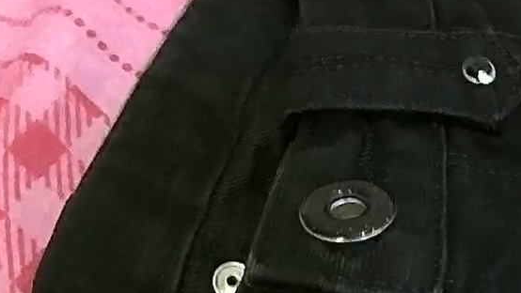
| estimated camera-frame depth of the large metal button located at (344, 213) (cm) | 11.0 |
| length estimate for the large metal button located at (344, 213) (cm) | 1.8 |
